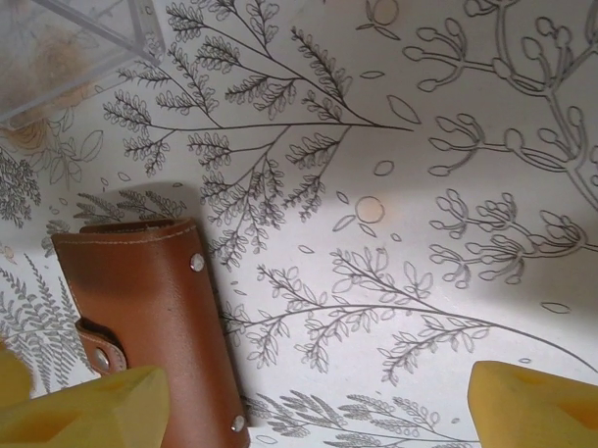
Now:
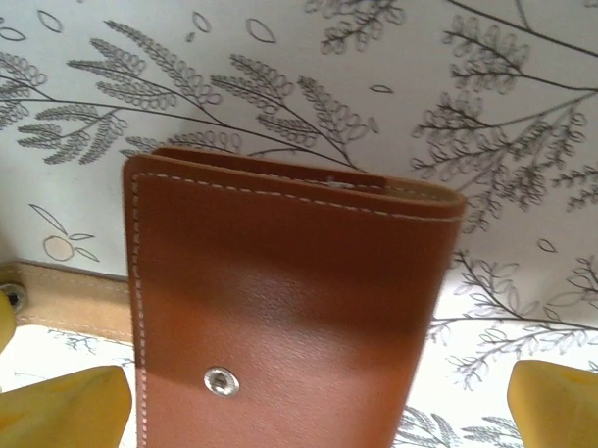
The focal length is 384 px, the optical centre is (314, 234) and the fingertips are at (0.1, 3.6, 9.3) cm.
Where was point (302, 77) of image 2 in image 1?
[146, 191]
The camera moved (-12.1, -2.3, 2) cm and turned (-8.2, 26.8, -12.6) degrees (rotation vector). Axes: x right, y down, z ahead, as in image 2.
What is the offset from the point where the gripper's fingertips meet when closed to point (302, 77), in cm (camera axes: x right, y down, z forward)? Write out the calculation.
Same point in image 1: (146, 191)
Lens distortion: small
Without the rotation = (146, 191) rotated by (8.2, -26.8, 12.6) degrees = (-134, 21)
Parallax in x = -134 - 302 = -436 px
Pixels from centre = -134 - 314 = -448 px
Depth = (focal length * move right - pixels from centre * move ahead) / parallax = (384 * (-12.1) - (-448) * 2) / (-436) = (-4646.4 - (-896)) / (-436) = -3750.4 / (-436) = 8.6 cm
Right of the camera = (x - centre x) * depth / focal length = (302 - 314) * 8.6 / 384 = -0.3 cm
Down from the camera = (y - centre y) * depth / focal length = (77 - 234) * 8.6 / 384 = -3.5 cm
Offset = (right, down, depth) - fingertips = (-0.3, -3.5, 8.6) - (0.1, 3.6, 9.3) = (-0.4, -7.1, -0.7) cm
Would the fingertips close on that exact spot? no
